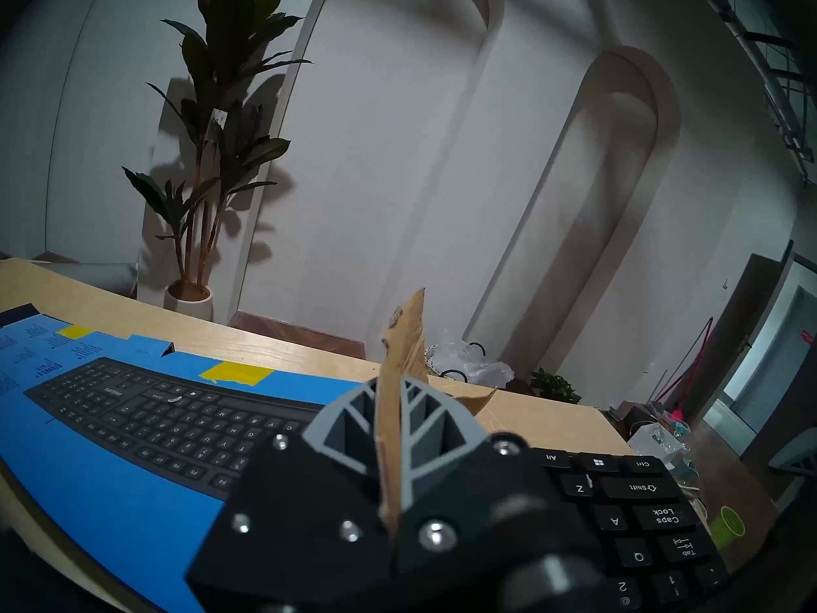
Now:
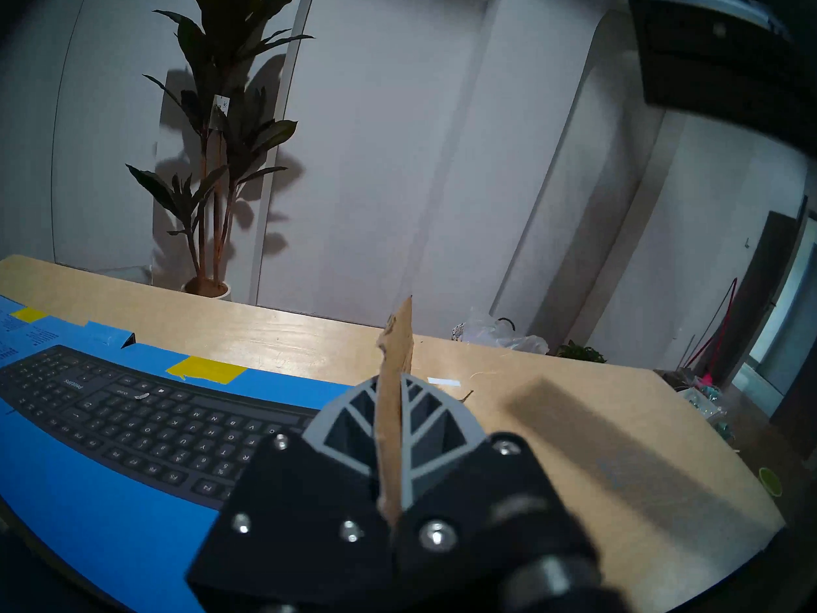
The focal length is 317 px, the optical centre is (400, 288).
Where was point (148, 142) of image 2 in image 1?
[146, 145]
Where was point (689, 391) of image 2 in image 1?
[653, 426]
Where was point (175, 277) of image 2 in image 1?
[159, 278]
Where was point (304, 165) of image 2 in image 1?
[295, 180]
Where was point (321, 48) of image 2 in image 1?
[318, 73]
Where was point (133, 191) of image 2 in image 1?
[126, 193]
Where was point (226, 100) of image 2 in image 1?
[224, 114]
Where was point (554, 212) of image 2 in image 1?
[533, 243]
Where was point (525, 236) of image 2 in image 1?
[503, 265]
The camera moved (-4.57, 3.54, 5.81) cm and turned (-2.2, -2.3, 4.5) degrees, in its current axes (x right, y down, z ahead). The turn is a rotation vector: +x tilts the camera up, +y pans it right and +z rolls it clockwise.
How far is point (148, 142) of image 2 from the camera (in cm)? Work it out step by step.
In image 1: (146, 145)
Lens distortion: too large to triangulate
Estimated depth ≈ 135.1 cm
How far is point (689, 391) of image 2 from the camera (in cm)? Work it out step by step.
In image 1: (653, 426)
Lens distortion: too large to triangulate
Estimated depth ≈ 157.2 cm
